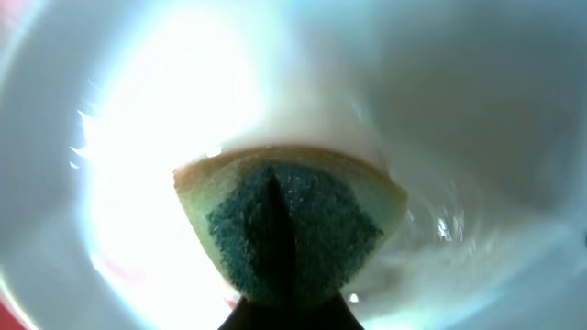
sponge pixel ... column 289, row 225
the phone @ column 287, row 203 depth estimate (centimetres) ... Not in this picture.
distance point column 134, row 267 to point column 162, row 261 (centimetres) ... 1
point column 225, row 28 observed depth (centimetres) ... 7
